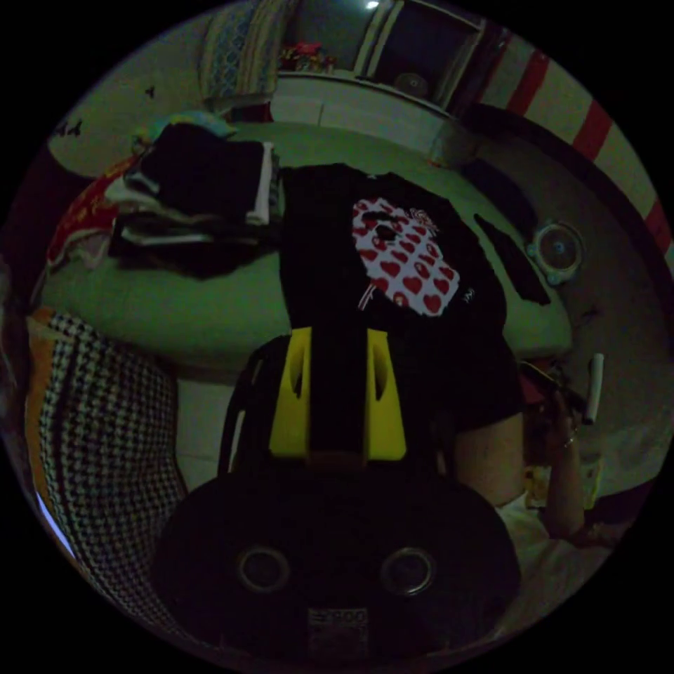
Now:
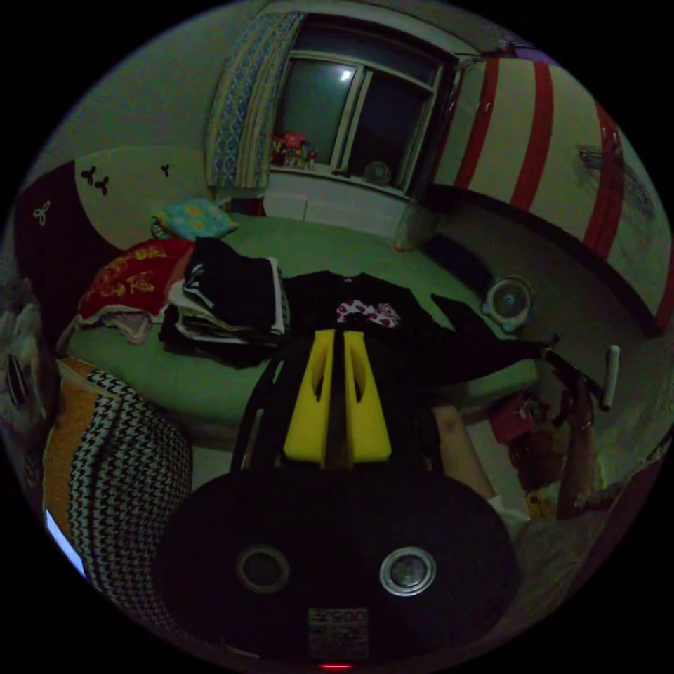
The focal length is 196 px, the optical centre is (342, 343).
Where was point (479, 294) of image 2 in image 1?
[522, 234]
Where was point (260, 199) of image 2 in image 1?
[267, 105]
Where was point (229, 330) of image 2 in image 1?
[185, 222]
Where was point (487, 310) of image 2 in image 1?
[533, 253]
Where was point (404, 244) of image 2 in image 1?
[440, 160]
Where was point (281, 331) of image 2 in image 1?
[264, 220]
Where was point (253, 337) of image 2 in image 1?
[221, 230]
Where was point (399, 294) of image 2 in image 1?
[436, 205]
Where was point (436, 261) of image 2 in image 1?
[475, 188]
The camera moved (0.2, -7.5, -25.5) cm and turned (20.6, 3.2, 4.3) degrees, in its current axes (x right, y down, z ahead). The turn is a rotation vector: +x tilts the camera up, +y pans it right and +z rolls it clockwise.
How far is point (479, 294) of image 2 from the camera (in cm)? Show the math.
Same point in image 1: (522, 234)
Lens distortion: too large to triangulate
Estimated depth ≈ 173.6 cm
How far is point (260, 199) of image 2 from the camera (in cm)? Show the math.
Same point in image 1: (267, 105)
Lens distortion: too large to triangulate
Estimated depth ≈ 191.5 cm
